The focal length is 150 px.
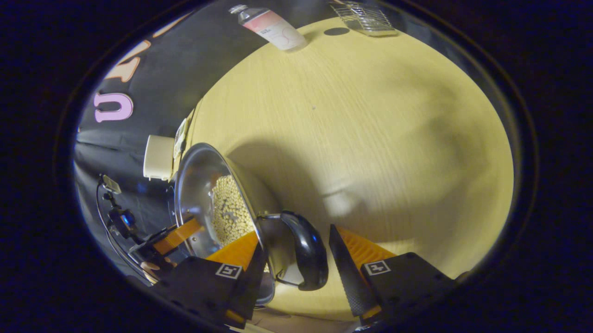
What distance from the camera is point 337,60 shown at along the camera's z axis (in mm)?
163

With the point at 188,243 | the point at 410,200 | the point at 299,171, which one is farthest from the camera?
the point at 188,243

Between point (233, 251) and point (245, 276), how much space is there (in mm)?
32

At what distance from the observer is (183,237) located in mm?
198

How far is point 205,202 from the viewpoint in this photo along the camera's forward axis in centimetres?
26.1

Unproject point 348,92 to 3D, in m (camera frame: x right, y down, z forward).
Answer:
(0.064, -0.109, 0.154)

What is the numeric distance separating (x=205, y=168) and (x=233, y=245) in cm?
19.1

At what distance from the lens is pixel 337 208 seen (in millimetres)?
150

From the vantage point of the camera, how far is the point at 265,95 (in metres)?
0.230

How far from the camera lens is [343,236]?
0.113 metres

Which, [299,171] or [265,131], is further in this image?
[265,131]

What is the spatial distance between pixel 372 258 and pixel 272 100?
0.262 meters

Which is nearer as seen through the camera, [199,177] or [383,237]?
[383,237]

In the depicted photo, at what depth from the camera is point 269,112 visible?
0.217 metres

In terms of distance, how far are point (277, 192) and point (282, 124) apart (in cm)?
10.7

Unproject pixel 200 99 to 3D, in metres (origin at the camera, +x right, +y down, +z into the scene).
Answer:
(-0.378, -0.315, 0.426)

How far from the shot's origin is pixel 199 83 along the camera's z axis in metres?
0.347

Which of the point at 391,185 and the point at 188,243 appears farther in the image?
the point at 188,243

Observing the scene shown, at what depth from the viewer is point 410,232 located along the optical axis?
10.5 centimetres

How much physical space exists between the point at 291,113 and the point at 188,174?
8.78 inches

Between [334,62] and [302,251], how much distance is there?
0.880 feet

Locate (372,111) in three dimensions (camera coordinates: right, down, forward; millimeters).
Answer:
(84, -75, 139)

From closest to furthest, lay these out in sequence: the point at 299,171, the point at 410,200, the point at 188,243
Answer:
1. the point at 410,200
2. the point at 299,171
3. the point at 188,243
